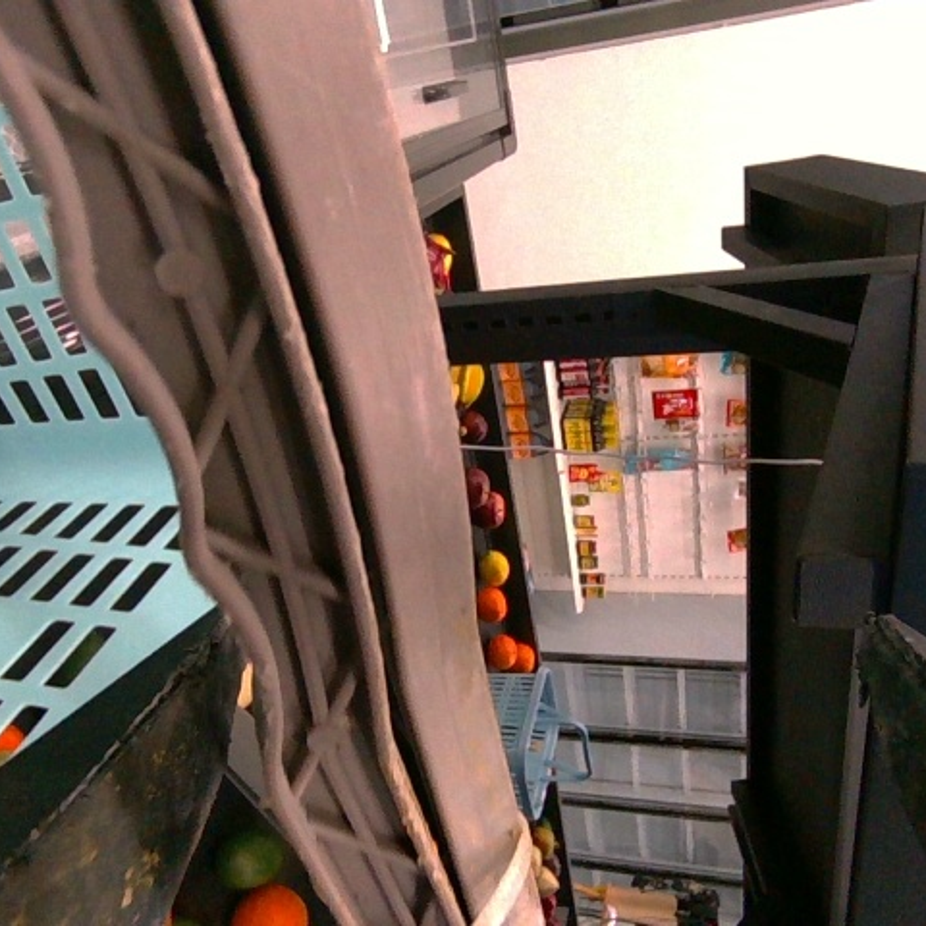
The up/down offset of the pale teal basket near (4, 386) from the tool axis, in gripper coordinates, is 2 inches down.
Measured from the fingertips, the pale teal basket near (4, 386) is 11 inches away.
